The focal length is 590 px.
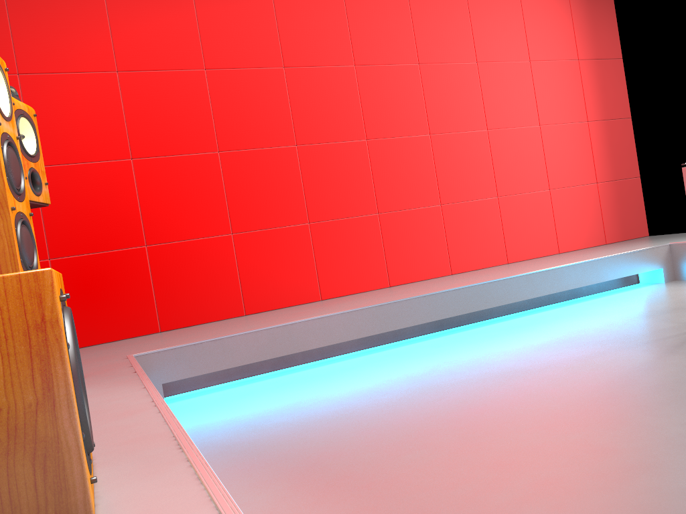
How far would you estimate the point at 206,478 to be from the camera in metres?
0.92

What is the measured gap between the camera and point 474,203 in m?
4.29

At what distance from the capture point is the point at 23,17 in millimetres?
3184

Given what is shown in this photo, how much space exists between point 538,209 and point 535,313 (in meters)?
1.28

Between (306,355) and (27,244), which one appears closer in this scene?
(27,244)

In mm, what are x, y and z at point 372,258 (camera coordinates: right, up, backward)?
(193, -7, -3944)

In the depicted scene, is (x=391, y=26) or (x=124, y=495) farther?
(x=391, y=26)

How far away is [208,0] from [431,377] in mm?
2639

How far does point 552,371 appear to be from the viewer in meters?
2.17

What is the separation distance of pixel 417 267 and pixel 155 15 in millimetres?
2263

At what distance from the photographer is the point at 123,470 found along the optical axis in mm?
1036

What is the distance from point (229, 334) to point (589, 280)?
2230mm

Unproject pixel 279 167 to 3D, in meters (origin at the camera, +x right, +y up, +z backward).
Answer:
(-0.40, 0.56, -3.72)

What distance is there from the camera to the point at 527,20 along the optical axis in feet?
15.0

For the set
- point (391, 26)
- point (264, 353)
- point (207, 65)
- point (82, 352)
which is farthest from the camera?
point (391, 26)

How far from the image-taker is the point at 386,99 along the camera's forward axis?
4044 mm

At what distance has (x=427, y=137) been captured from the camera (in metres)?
4.16

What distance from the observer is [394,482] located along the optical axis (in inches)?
55.6

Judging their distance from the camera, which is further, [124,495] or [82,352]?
[82,352]

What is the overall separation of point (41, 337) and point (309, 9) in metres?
3.50

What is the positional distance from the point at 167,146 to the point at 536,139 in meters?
2.75

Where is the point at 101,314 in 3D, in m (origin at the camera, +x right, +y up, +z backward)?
(-1.33, -0.32, -3.27)

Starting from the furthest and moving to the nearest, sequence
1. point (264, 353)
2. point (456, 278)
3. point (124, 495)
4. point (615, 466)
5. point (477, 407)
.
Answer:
point (456, 278), point (264, 353), point (477, 407), point (615, 466), point (124, 495)
